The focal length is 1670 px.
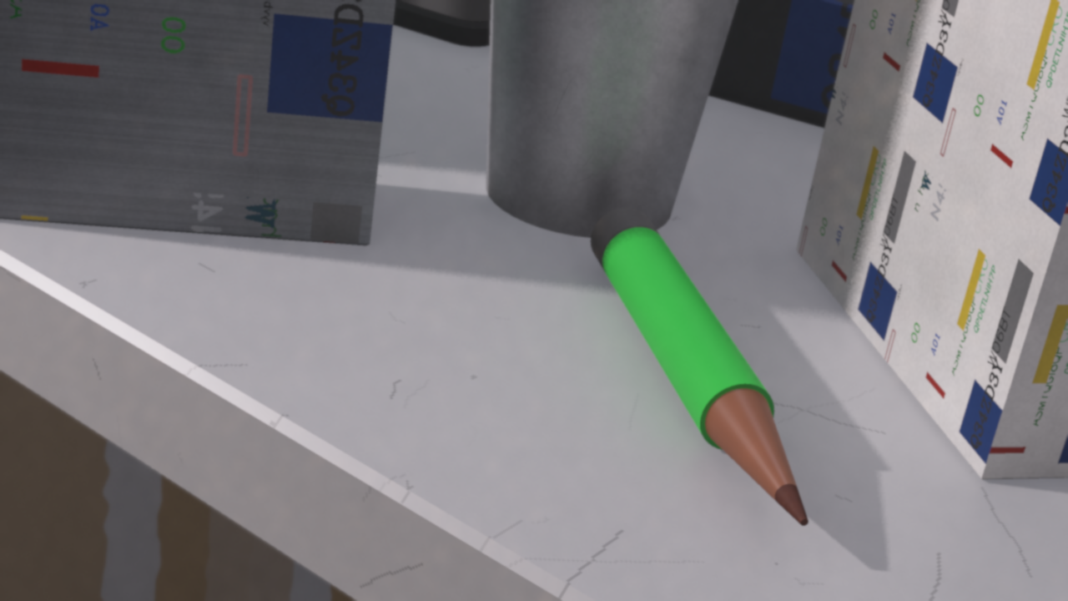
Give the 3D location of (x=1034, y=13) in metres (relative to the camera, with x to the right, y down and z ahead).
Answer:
(0.094, -0.054, 0.314)

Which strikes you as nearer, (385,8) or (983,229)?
(983,229)

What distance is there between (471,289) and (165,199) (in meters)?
0.071

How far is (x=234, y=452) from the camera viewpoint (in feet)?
1.066

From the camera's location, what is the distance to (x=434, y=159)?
17.18 inches

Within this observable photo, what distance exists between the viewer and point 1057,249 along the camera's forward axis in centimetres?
30.7

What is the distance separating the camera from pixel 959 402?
339mm

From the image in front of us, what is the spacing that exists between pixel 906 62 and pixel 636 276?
2.94 inches

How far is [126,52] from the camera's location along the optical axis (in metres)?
0.356

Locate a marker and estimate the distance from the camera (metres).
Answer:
(695, 352), 0.332 metres

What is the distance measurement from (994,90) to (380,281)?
0.137m

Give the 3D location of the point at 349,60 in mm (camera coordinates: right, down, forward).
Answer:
(-40, -52, 363)

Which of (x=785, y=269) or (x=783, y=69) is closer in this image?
(x=785, y=269)

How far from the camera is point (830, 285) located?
15.61 inches

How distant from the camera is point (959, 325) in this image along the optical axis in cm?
33.9

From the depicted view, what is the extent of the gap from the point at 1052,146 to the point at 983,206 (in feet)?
0.085

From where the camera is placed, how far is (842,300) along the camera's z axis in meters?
0.390

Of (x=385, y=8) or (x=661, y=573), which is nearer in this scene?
(x=661, y=573)
